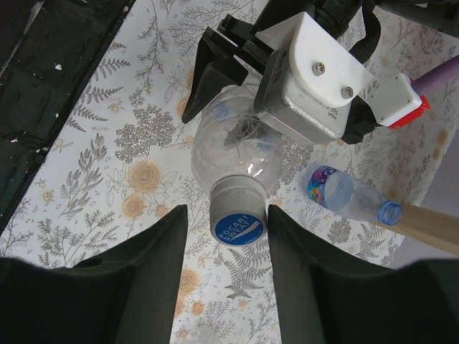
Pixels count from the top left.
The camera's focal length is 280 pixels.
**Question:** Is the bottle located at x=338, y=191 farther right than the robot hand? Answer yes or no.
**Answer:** yes

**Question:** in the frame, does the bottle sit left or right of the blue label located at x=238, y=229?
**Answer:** right

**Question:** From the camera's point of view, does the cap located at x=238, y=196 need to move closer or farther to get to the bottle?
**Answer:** farther

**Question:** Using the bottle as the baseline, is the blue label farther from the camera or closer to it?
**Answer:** closer

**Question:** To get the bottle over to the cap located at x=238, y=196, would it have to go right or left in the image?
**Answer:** left

